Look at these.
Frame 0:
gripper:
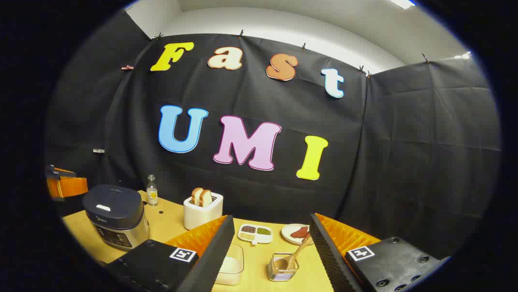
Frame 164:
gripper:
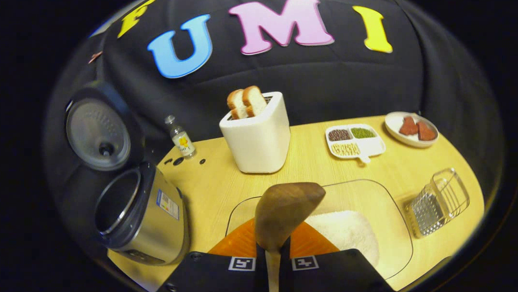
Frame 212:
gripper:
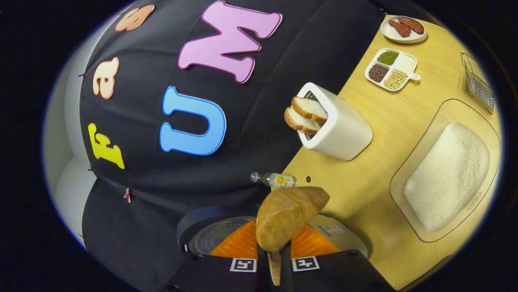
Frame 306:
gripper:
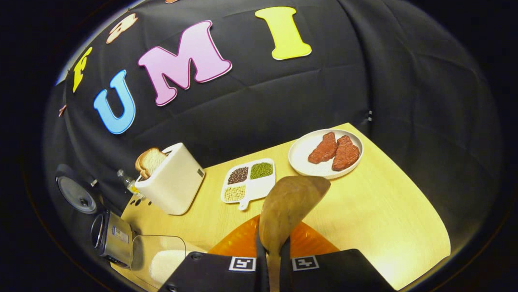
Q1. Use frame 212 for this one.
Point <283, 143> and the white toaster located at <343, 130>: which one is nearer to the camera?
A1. white toaster located at <343, 130>

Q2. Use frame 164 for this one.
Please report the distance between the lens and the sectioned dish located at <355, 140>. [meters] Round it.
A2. 0.37

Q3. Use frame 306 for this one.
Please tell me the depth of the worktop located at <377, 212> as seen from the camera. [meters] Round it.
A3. 0.19

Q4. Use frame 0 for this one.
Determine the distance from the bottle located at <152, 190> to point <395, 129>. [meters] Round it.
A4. 1.51

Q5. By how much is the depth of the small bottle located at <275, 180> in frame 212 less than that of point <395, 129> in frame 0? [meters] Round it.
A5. 0.15

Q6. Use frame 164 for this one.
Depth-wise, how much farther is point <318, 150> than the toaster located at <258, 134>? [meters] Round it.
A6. 0.09

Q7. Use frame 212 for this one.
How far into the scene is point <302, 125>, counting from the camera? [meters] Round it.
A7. 0.33

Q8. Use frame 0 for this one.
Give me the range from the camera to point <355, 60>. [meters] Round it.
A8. 1.08

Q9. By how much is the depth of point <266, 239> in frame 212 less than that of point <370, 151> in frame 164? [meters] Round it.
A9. 0.23

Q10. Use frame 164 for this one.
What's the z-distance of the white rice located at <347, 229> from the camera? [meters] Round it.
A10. 0.18

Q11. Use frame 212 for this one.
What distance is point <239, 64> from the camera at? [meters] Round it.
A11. 0.49

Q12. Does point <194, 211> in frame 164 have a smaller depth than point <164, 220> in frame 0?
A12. yes

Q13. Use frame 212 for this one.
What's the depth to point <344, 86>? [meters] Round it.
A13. 0.47

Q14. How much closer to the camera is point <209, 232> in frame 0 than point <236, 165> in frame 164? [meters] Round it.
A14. 0.34

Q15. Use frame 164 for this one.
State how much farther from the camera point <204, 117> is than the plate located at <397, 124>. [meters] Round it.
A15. 0.30

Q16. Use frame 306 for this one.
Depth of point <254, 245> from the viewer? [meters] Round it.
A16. 0.08

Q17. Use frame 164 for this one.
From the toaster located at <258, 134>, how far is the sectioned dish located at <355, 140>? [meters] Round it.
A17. 0.28

